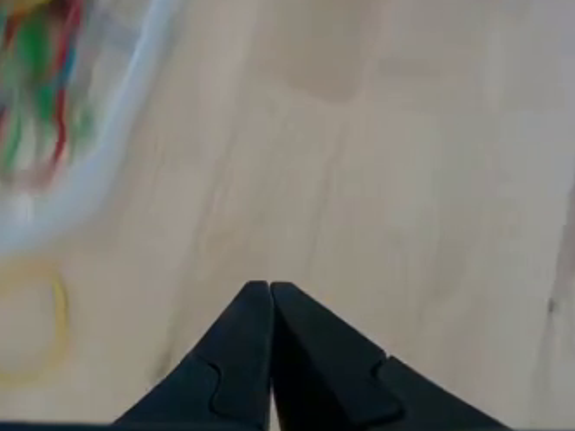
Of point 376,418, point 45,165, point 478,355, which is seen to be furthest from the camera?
point 478,355

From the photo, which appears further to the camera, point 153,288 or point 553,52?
point 553,52

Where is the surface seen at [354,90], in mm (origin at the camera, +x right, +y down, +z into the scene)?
(26, -51, 237)

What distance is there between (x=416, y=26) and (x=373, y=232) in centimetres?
8.9

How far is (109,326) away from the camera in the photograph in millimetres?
209

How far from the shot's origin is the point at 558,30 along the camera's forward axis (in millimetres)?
255

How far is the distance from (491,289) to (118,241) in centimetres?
14.8

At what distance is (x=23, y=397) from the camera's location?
200 mm

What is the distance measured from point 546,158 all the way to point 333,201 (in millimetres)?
90

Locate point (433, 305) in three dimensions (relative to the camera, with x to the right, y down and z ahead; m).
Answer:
(0.056, 0.035, 0.231)

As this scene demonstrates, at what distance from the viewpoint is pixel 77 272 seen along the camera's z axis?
0.686 feet

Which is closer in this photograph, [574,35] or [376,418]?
[376,418]

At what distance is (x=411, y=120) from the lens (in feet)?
0.784

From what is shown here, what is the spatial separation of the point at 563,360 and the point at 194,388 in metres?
0.212

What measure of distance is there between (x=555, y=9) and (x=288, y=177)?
136 mm

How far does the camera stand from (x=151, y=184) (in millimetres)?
218

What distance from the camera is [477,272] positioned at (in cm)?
23.6

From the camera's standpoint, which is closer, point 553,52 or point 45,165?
point 45,165

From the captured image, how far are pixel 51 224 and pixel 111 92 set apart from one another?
5.8 centimetres

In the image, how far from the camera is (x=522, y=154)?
0.804ft

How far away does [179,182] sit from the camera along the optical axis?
220 millimetres

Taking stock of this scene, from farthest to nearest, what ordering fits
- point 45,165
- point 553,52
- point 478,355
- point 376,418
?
point 553,52
point 478,355
point 45,165
point 376,418

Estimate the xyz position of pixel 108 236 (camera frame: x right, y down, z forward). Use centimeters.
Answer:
(-7.0, 0.8, 21.3)
